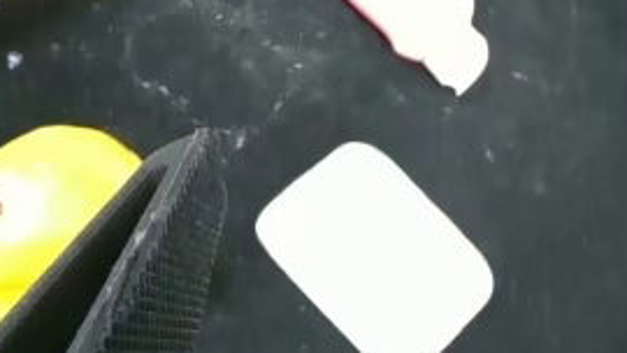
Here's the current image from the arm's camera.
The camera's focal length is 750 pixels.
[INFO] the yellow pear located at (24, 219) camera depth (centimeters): 21.4
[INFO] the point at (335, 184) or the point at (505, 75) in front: point at (335, 184)
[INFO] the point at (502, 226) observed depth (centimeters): 32.5
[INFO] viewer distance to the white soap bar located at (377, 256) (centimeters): 29.5
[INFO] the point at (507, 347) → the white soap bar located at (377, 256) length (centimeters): 6.8
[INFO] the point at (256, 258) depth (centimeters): 30.1
